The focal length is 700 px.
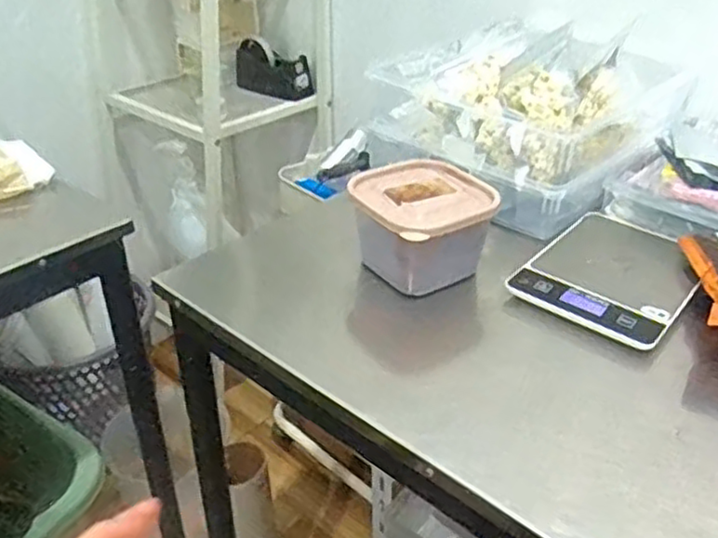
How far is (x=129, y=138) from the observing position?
5.006 feet

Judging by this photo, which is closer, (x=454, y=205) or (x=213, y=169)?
(x=454, y=205)

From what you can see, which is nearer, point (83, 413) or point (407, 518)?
point (407, 518)

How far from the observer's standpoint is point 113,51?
1.45 meters

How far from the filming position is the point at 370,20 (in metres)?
1.31

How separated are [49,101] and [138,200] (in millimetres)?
285

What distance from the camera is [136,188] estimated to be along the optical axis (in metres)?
1.59

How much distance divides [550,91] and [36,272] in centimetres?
55.6

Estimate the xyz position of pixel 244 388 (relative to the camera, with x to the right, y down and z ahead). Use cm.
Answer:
(-26.4, 27.8, 164.3)

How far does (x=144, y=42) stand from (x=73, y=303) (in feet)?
1.87

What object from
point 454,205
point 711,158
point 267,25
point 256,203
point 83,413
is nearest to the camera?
point 454,205

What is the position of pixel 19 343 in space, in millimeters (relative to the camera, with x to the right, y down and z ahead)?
(-582, 128, 1254)

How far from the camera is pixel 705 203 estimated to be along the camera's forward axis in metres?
0.71

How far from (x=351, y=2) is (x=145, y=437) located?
0.85 meters

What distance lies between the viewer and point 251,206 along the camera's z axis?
1.68 m

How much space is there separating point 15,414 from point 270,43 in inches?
32.27

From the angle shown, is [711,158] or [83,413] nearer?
[711,158]

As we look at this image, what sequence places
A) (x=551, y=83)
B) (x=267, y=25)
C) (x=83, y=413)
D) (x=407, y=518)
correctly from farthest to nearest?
(x=267, y=25), (x=83, y=413), (x=407, y=518), (x=551, y=83)

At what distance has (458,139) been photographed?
2.503 ft

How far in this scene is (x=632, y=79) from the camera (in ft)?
2.75

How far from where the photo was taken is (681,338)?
0.62 meters

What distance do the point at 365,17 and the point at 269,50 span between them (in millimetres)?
216

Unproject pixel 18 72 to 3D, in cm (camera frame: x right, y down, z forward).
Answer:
(-61.5, -35.6, 132.0)
